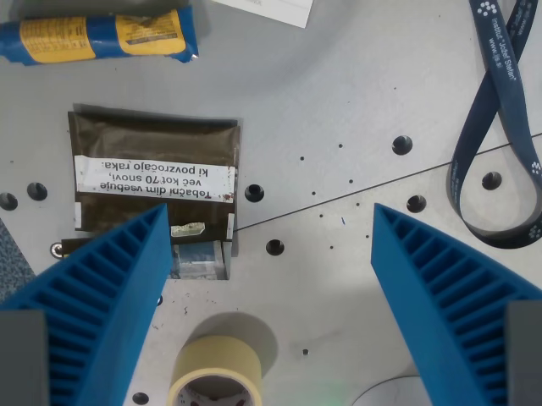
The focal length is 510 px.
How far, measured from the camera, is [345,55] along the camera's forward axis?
16.81 inches

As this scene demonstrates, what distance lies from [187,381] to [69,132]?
0.26 meters

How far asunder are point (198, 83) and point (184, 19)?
5.6 centimetres

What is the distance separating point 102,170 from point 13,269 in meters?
0.14

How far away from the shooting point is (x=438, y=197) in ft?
1.58

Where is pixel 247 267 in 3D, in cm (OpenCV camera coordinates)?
(-2.5, 5.9, 50.8)

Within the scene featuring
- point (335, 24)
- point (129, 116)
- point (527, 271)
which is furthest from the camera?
point (527, 271)

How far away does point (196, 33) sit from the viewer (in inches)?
16.42

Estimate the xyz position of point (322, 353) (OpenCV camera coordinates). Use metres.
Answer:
(0.053, 0.157, 0.554)

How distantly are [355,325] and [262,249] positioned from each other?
13.3 centimetres

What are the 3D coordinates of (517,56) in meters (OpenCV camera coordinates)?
(0.201, -0.126, 0.426)

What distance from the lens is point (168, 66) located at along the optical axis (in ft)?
1.40

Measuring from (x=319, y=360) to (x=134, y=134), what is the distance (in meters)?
0.31

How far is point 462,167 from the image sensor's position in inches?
18.05

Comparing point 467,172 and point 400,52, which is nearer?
point 400,52

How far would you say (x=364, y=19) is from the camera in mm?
416

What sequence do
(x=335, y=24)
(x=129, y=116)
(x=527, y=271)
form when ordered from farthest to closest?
(x=527, y=271), (x=129, y=116), (x=335, y=24)

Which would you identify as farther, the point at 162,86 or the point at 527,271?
the point at 527,271

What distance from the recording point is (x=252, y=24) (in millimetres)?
416

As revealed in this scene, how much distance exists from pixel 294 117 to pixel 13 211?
10.78 inches

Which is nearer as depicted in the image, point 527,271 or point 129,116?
point 129,116

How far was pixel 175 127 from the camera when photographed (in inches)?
17.52

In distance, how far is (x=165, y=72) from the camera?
0.43 metres
